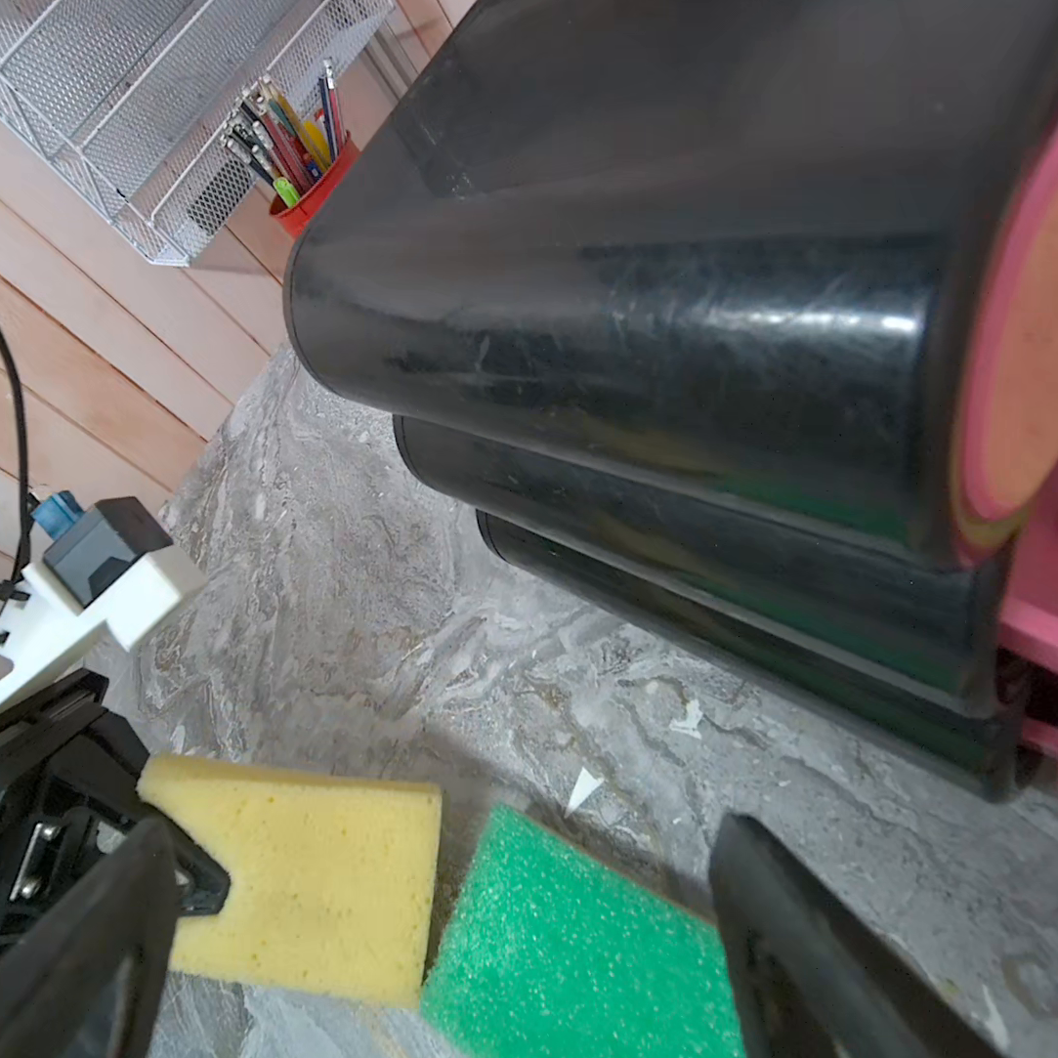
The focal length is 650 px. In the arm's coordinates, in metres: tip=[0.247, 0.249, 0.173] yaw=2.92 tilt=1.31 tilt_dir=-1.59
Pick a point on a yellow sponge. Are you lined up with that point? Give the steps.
Yellow sponge: at (323, 848)
Spot straight below the gripper: (788, 1018)
Gap right in the picture ~ -0.134 m
Gap up in the picture ~ 0.051 m
Picture right, in the arm's axes = (cos(yaw), sin(yaw)) = (cos(2.92), sin(2.92)) = (-0.976, 0.220)
Picture up, in the arm's axes = (-sin(yaw), cos(yaw)) = (-0.220, -0.976)
Move = gap right * picture right + gap up * picture up = -0.134 * (-0.976, 0.220) + 0.051 * (-0.220, -0.976) = (0.120, -0.079) m
Goal = tip + move = (0.247, 0.249) + (0.120, -0.079) = (0.367, 0.170) m
Length of the move = sqrt(0.120**2 + (-0.079)**2) = 0.144 m
Lined up (within 0.02 m)? 0.144 >= 0.02, so no
